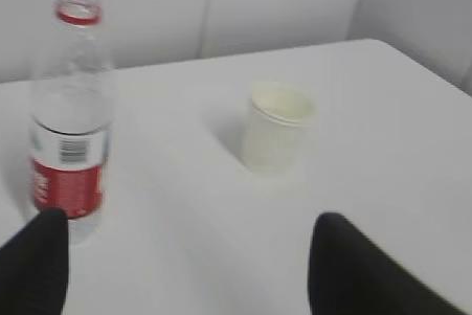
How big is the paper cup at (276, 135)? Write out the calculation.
Real size ≈ 9.9 cm
Edge pixels: (270, 171), (286, 84)
Size in pixels = sqrt((286 - 270)^2 + (171 - 84)^2) = 88 px
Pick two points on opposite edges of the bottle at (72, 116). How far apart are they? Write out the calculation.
Real size ≈ 5.9 cm
Edge pixels: (32, 115), (111, 117)
Size in pixels = sqrt((111 - 32)^2 + (117 - 115)^2) = 79 px
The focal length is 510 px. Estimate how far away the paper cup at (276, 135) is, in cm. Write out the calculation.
Distance from the camera = focal length * real size / size in pixels = 510 * 9.9 / 88 = 57.4 cm
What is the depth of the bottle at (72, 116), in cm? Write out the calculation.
Distance from the camera = focal length * real size / size in pixels = 510 * 5.9 / 79 = 38.1 cm
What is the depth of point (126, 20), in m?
0.72
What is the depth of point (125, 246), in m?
0.45
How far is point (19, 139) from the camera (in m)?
0.55
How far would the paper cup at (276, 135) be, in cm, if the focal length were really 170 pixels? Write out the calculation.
Distance from the camera = focal length * real size / size in pixels = 170 * 9.9 / 88 = 19.1 cm
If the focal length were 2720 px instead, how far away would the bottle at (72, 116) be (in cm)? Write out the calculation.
Distance from the camera = focal length * real size / size in pixels = 2720 * 5.9 / 79 = 203.1 cm
